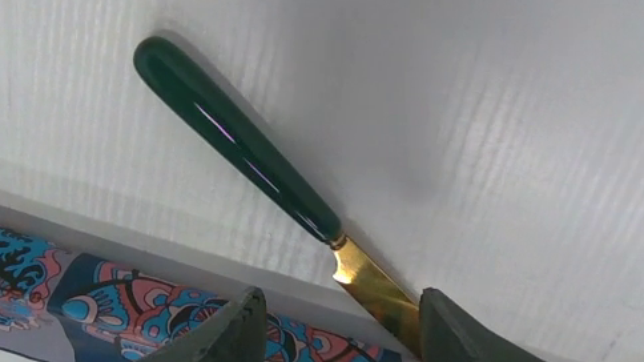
[request] Going by the image alone, is the cloth near 45,292 on the right or the left of the dark green handle?
[reply] Left
[request] From this view, does the dark green handle appear narrower than 1 inch? Return a boolean.
[reply] True
[request] Which vertical direction in the frame gets the cloth near 45,292 over to the dark green handle?
[reply] Up
